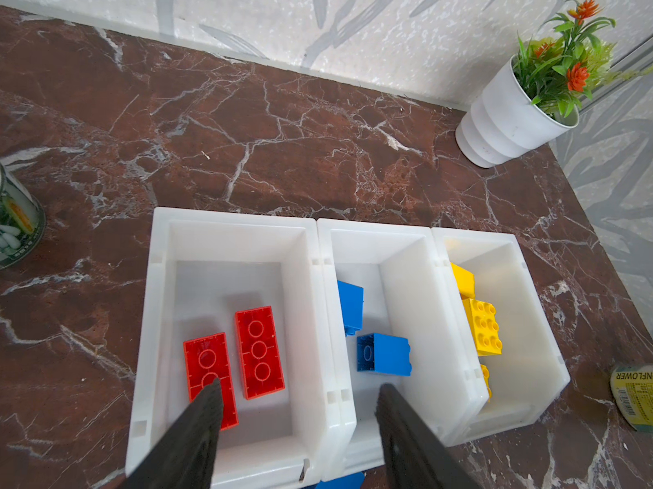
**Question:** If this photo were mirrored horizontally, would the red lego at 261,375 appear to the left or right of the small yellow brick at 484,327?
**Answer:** right

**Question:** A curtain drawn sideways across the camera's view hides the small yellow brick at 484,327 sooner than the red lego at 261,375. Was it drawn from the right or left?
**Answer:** right

